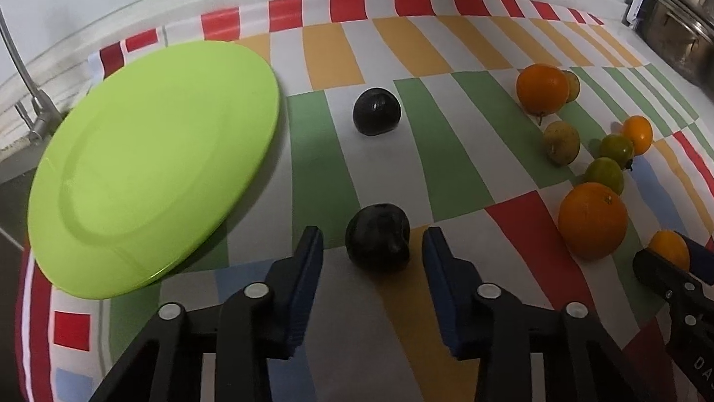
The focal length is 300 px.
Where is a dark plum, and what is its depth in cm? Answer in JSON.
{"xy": [377, 238], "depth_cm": 11.5}
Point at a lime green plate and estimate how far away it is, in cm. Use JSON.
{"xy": [150, 158], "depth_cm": 15.8}
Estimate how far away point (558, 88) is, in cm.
17.8
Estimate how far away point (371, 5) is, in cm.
29.3
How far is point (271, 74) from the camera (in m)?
0.185
